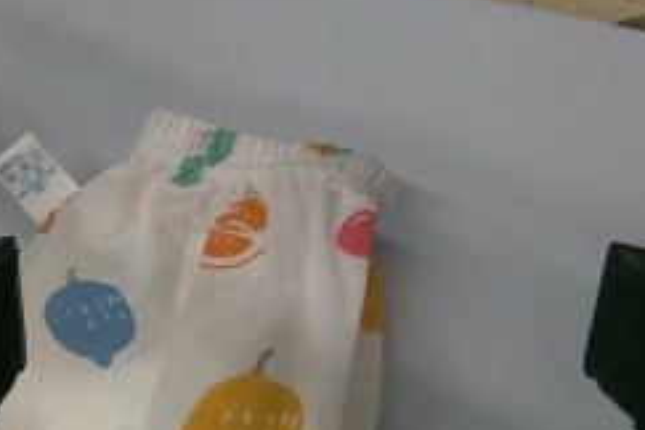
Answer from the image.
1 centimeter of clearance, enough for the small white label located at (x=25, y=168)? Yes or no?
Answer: no
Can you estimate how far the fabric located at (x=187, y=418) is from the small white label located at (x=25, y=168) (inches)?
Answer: That's roughly 4.6 inches.
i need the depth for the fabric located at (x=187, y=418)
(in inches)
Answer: Roughly 5.9 inches.
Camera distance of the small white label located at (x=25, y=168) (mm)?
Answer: It's 216 millimeters away.
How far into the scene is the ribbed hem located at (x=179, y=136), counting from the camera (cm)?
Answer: Roughly 20.3 centimeters from the viewpoint.
